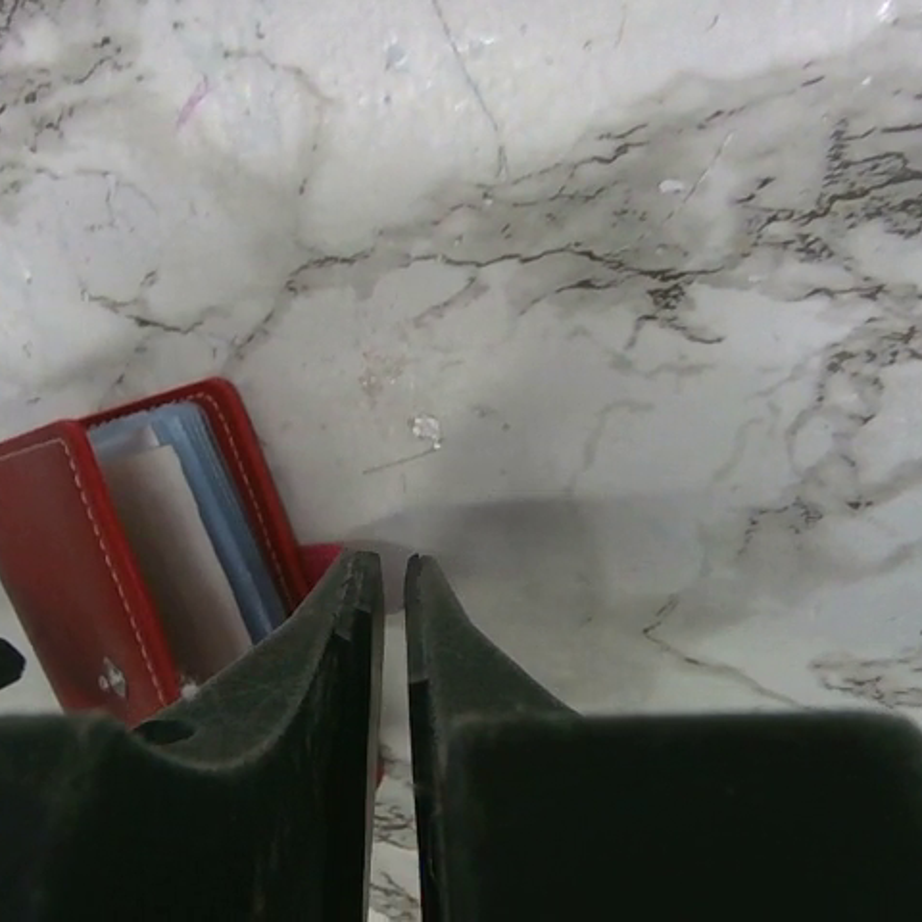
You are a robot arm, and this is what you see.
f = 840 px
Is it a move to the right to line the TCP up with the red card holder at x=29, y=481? No.
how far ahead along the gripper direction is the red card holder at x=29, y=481 20 millimetres.
